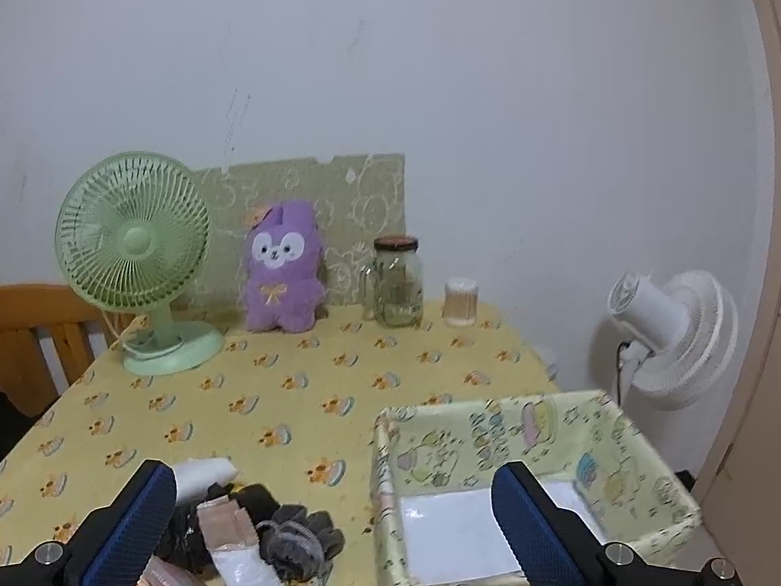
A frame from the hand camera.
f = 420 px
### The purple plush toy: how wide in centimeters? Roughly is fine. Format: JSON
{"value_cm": 12}

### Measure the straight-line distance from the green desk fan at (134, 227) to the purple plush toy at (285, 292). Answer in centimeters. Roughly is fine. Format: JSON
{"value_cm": 28}

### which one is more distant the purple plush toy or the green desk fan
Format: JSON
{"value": "purple plush toy"}

